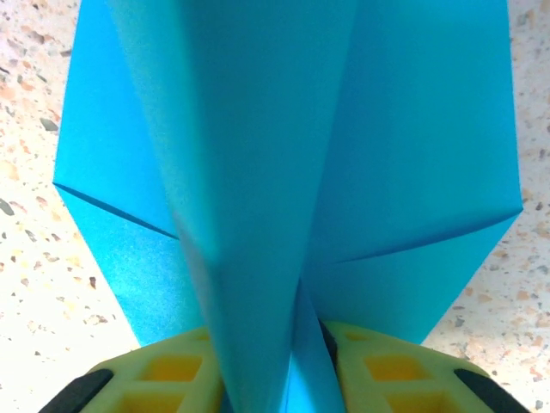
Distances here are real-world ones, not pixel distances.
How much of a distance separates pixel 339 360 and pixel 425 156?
4.8cm

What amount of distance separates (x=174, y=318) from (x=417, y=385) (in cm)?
6.3

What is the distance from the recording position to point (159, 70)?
0.232 ft

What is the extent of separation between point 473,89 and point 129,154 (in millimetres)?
79

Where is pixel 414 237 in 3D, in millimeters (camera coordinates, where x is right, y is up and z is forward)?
(33, -7, 80)

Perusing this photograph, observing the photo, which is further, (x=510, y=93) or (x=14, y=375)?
(x=14, y=375)

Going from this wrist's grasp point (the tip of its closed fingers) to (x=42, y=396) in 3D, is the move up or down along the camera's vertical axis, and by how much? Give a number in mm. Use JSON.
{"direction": "down", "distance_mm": 24}

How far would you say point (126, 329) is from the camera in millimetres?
96

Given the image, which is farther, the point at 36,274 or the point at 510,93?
the point at 36,274

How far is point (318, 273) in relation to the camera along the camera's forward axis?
0.08 meters

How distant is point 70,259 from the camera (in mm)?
91

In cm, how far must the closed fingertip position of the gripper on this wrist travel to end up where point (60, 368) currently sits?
6.9

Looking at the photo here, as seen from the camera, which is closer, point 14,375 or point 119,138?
point 119,138

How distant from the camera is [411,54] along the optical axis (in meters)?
0.07

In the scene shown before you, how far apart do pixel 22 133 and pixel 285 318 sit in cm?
7.8

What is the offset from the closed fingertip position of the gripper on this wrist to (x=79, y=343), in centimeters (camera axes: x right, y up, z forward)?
(-6.0, -0.5, 0.6)

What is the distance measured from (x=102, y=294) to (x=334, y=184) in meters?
0.07

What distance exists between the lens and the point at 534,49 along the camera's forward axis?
70 millimetres

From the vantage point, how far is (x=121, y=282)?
9.1cm

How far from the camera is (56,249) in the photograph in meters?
0.09

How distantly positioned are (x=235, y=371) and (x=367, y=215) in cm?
4.4

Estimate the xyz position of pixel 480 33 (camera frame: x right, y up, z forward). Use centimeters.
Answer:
(4.2, 3.6, 6.8)

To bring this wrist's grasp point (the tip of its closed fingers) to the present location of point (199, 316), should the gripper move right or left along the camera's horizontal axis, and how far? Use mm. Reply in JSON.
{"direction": "left", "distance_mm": 22}

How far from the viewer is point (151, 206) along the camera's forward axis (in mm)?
84

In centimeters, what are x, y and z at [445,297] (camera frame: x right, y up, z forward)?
(4.3, -2.2, 8.4)
